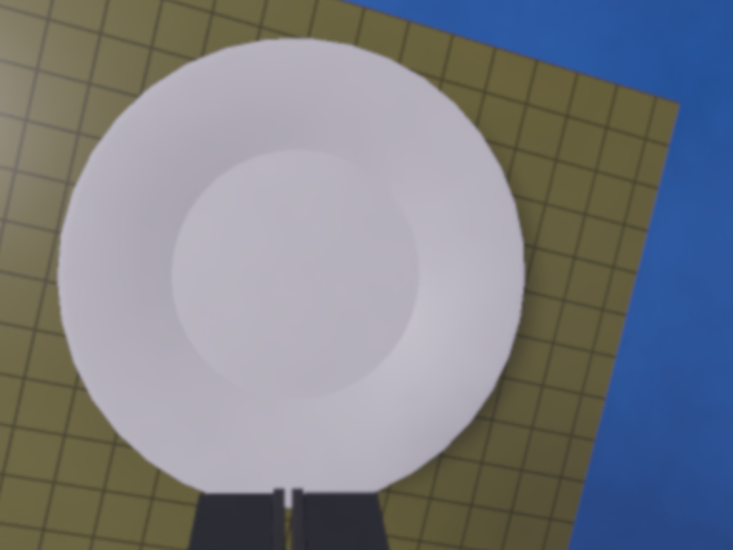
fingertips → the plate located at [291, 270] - 0.14 m
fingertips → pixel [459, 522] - 0.18 m
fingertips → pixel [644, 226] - 0.23 m
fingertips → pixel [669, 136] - 0.25 m
